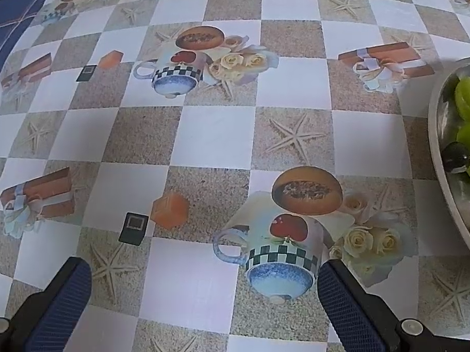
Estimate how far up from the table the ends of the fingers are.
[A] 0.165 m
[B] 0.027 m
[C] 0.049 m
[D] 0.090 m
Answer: D
